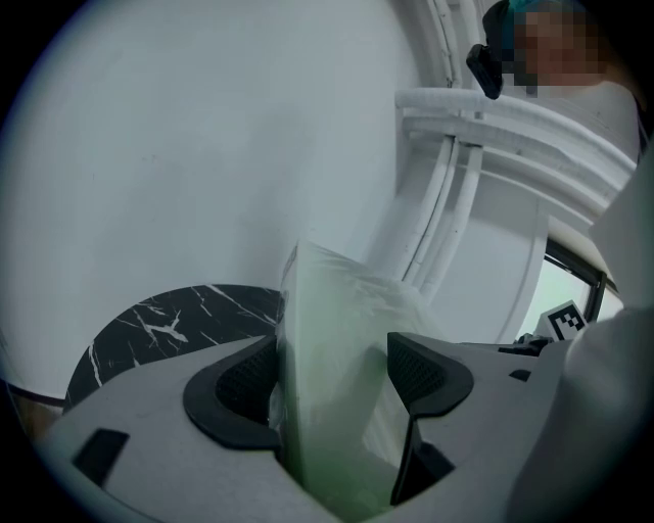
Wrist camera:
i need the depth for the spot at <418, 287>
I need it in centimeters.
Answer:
73.0 cm.
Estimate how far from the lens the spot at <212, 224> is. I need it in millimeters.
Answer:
Roughly 351 mm.
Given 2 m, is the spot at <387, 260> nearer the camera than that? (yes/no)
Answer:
Yes.
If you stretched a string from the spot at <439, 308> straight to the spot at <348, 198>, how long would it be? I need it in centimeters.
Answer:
Just about 84.5 cm.
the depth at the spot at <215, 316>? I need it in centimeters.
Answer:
Somewhere near 29.1 cm.
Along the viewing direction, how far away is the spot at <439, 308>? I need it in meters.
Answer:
Around 0.809 m.
